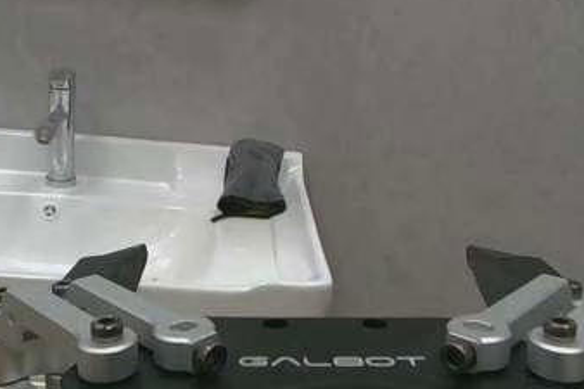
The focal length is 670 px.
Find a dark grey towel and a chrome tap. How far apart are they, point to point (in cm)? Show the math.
Dark grey towel: at (251, 192), depth ≈ 103.2 cm
Chrome tap: at (54, 132), depth ≈ 99.5 cm
Difference in the image plane ≈ 30.6 cm
Depth difference = 103.2 − 99.5 = 3.7 cm
Total distance = √(difference in the image plane² + depth difference²) = √(30.6² + 3.7²) = 30.8 cm
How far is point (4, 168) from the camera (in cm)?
111.2
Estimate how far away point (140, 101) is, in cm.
114.0
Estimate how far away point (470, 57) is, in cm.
114.7
